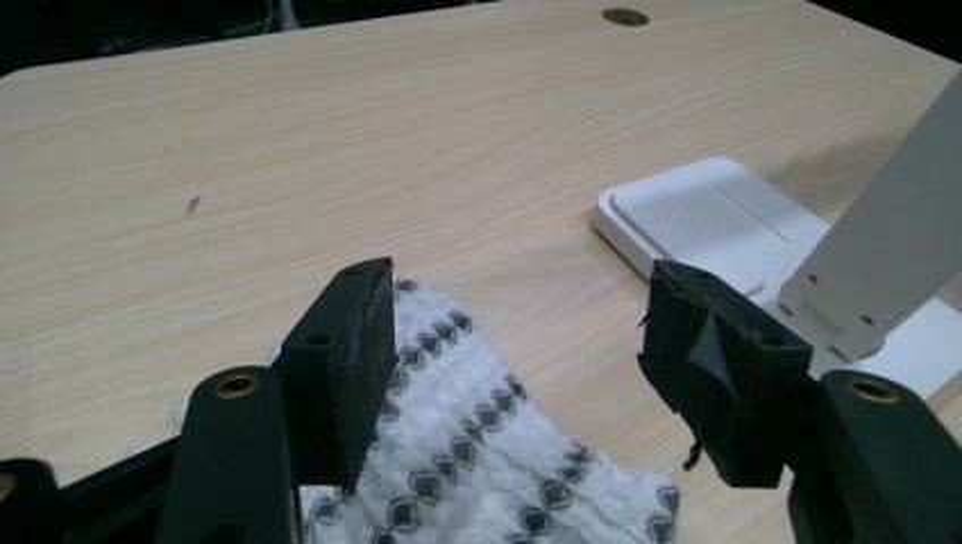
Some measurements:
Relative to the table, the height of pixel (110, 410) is 0 millimetres.
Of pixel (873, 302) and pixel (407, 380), pixel (873, 302) is higher.
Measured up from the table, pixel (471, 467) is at 30 millimetres.
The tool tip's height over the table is 106 millimetres.
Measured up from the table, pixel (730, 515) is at 0 millimetres.
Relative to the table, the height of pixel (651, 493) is 31 millimetres.
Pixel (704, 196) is 16 millimetres above the table.
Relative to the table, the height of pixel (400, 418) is 39 millimetres.
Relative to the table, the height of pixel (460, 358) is 31 millimetres.
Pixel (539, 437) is 21 millimetres above the table.
